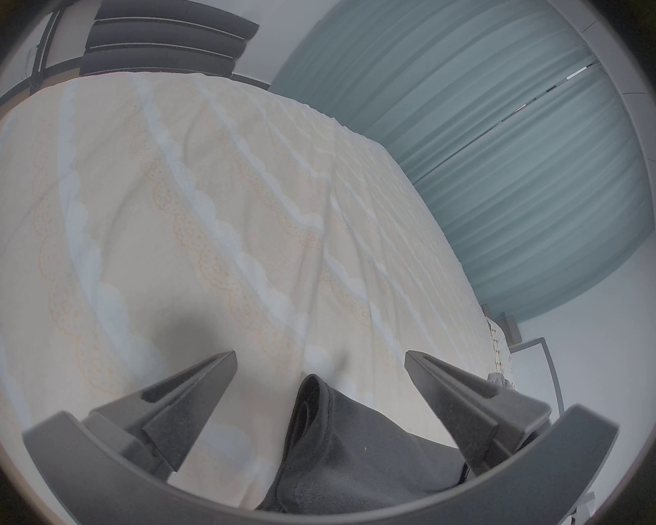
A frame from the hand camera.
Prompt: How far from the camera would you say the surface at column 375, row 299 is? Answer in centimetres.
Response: 19.3 cm from the camera.

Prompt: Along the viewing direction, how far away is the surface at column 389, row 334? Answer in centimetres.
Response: 18.5 cm, roughly.

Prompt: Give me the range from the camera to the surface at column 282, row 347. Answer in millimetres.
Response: Estimated at 103 mm.

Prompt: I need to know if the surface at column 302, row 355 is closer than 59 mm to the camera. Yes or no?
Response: no

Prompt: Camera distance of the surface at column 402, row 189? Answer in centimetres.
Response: It's roughly 69.1 cm from the lens.

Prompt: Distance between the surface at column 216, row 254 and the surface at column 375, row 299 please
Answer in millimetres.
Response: About 156 mm apart.

